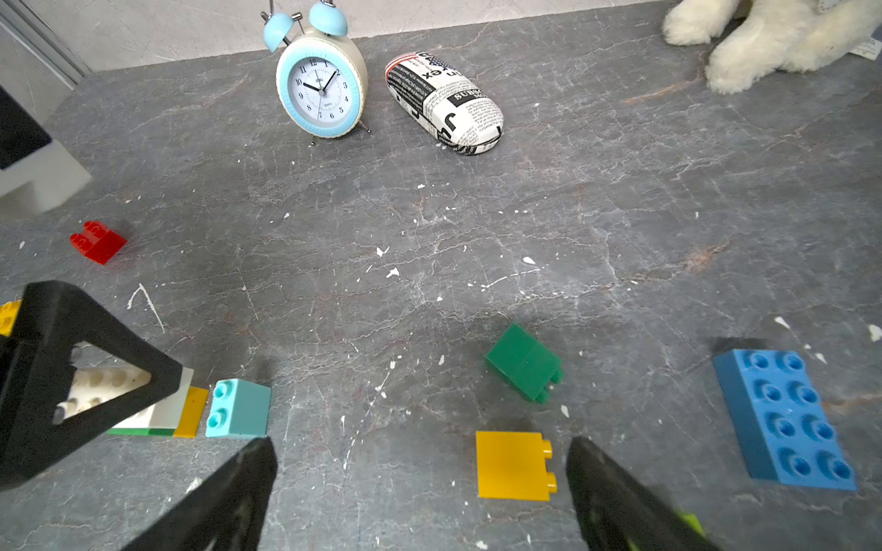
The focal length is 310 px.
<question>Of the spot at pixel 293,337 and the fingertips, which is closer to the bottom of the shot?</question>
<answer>the fingertips</answer>
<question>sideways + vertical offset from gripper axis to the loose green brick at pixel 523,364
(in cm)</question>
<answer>right 6.3 cm and down 5.0 cm</answer>
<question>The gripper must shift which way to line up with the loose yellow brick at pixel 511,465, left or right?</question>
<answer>right</answer>
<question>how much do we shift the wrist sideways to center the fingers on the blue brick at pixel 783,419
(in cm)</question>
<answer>right 18.6 cm</answer>
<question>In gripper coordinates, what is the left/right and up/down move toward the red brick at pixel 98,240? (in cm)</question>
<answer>left 32.9 cm and down 2.0 cm</answer>
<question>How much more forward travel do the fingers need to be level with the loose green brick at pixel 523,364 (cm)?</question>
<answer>9.3 cm</answer>
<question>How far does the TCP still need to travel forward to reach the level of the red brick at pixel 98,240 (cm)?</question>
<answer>22.6 cm</answer>
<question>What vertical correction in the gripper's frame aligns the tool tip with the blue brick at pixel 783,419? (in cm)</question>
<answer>down 4.7 cm</answer>
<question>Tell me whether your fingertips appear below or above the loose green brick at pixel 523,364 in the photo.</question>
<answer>below</answer>
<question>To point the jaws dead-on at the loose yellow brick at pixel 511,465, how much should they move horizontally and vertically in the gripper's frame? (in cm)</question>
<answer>right 4.9 cm and down 8.2 cm</answer>
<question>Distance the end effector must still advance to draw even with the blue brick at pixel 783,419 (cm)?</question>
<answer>5.2 cm</answer>
